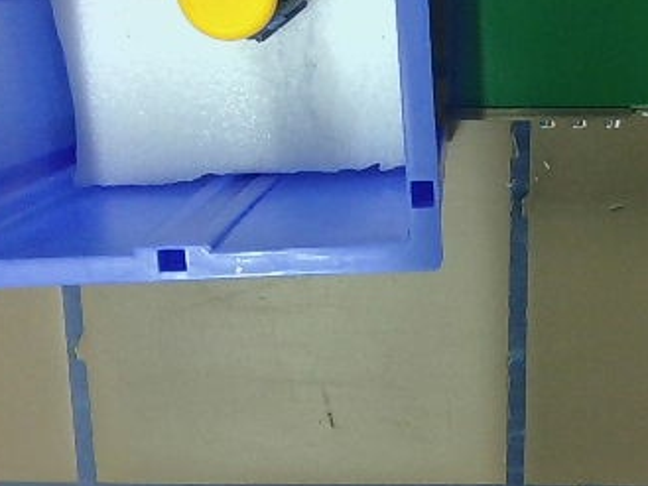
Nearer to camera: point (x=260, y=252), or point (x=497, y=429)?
point (x=260, y=252)
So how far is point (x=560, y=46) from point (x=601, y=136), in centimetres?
8.9
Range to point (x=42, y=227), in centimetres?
40.4
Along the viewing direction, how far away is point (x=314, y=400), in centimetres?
50.9
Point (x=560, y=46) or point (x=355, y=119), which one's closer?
point (x=560, y=46)
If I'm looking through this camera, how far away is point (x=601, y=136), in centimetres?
44.8
